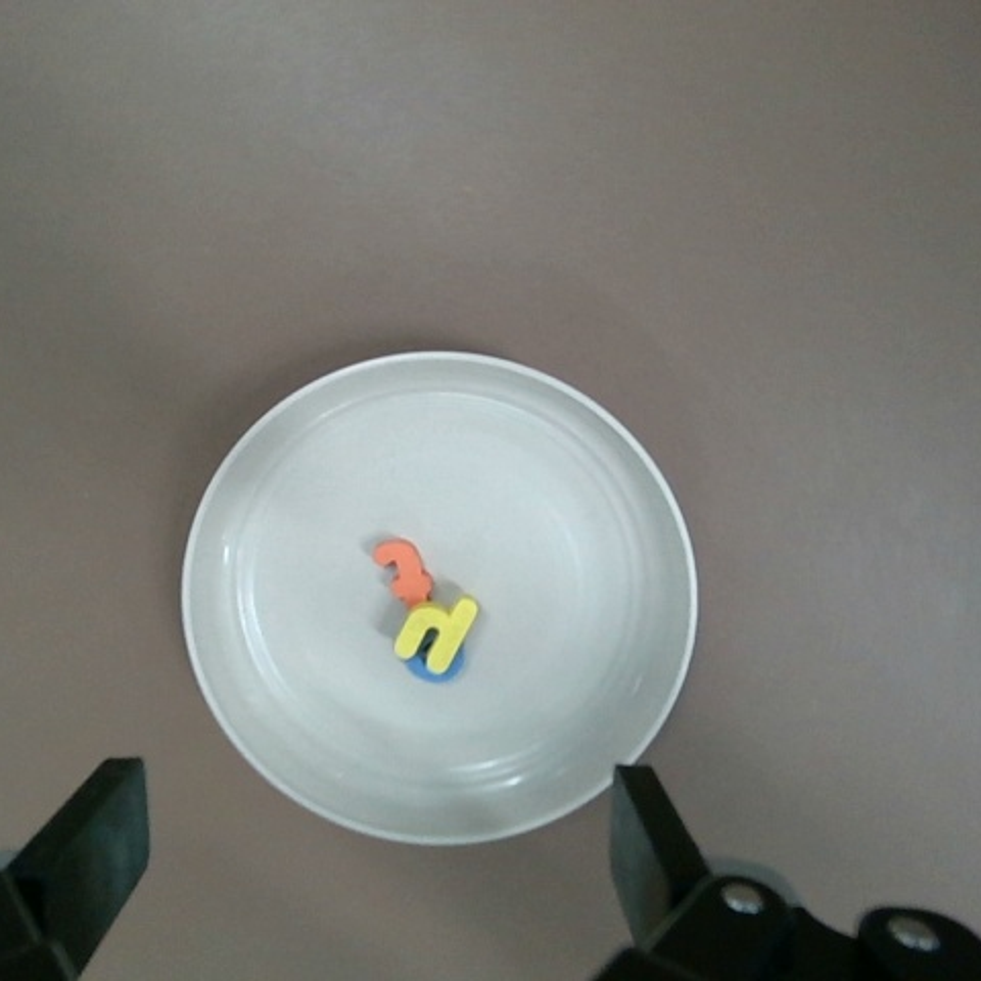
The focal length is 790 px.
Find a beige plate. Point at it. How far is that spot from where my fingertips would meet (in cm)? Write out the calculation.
Where the fingertips would meet: at (386, 781), depth ≈ 16.4 cm
Beige plate: at (272, 697), depth ≈ 33.0 cm
Forward = object depth − fingertip depth = 33.0 − 16.4 = 16.6 cm
Right of the fingertips ≈ -5.8 cm
Down from the fingertips ≈ 2.6 cm
Distance = √(forward² + right² + down²) = √(16.6² + (-5.8)² + 2.6²) = 17.8 cm
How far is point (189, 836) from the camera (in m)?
0.354
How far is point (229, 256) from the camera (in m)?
0.310
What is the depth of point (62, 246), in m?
0.311
